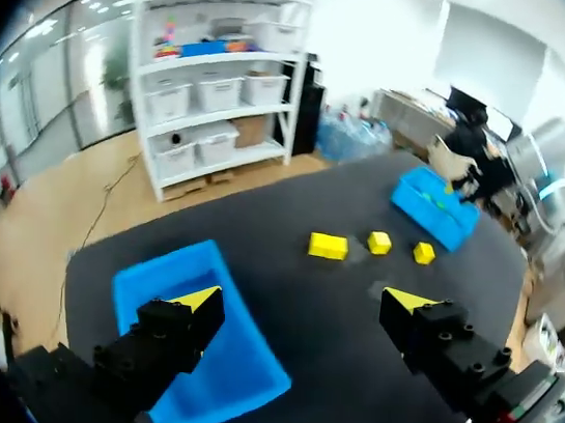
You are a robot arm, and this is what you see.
I want to know how far the point at (459, 95) is from the camera. No need to be exact.
Answer:
1584 mm or so.
how far apart the point at (276, 198) and the point at (238, 156)
No need to be exact.
Answer:
About 1295 mm apart.
What is the depth separation between the point at (361, 360) and the point at (276, 198), the farther of the two? No need to be exact.
Answer:
240 mm behind.
How far is the point at (359, 197) from me, looking through this camera? No need to be exact.
Answer:
That's 525 mm.
Work out how far the point at (238, 156) is from the camera's viewpoint. No need to be exact.
Answer:
Approximately 1674 mm.
For this image, is the point at (328, 348) less than 400 mm away from the camera? Reply YES or NO.
Answer:
YES
camera to the point at (260, 277) distance pls
No need to be exact.
Answer:
Maybe 348 mm.
Find the distance between the point at (260, 277) and the point at (328, 348). No need to be exact.
Answer:
It's about 158 mm.
